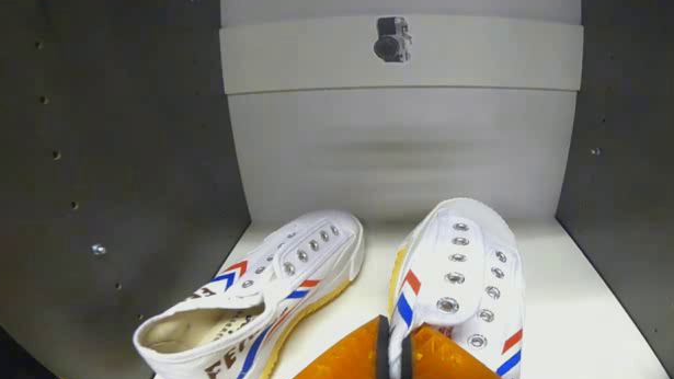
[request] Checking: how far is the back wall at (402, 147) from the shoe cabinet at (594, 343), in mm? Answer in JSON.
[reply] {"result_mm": 254}
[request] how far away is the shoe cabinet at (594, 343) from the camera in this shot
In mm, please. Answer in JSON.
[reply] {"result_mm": 180}
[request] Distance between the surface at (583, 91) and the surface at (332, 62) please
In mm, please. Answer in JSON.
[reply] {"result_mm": 234}
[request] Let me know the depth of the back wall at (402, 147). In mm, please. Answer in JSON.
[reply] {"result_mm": 329}
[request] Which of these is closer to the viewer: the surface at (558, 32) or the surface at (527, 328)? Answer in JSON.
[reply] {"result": "surface at (527, 328)"}
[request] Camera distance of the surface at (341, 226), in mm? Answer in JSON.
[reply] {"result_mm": 286}
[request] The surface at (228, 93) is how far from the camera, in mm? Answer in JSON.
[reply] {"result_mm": 328}
